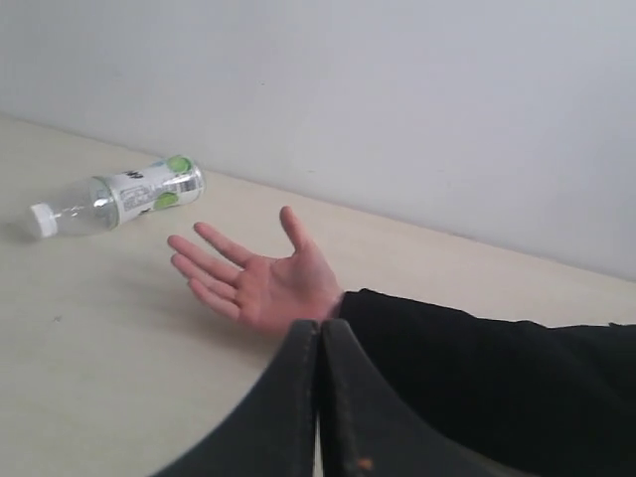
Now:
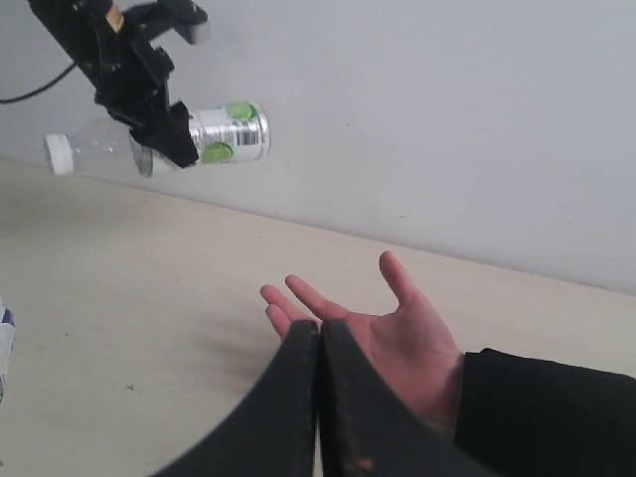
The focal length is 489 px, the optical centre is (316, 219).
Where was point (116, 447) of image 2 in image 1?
[44, 369]
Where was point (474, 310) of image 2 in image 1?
[362, 256]
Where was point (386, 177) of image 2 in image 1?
[296, 134]
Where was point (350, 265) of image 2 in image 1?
[260, 214]
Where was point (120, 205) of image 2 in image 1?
[34, 145]
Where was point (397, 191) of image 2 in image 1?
[306, 148]
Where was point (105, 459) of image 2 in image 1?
[34, 379]
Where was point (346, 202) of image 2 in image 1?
[260, 154]
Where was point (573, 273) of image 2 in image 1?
[448, 226]
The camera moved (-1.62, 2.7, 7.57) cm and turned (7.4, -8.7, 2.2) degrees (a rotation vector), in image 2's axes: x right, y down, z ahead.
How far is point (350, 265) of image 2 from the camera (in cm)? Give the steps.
Match in image 1: (260, 214)
Lens distortion: small
With the camera's turn undone = (260, 214) rotated by (-7.4, 8.7, -2.2) degrees = (336, 278)
Parallax in x = 336 - 350 = -14 px
Pixels from centre = 336 - 316 = 20 px
Depth = (focal length · move right - pixels from centre · move ahead) / parallax = (489 · (-1.62) - 20 · 7.57) / (-14) = (-792.18 - 151.4) / (-14) = -943.58 / (-14) = 67.4 cm
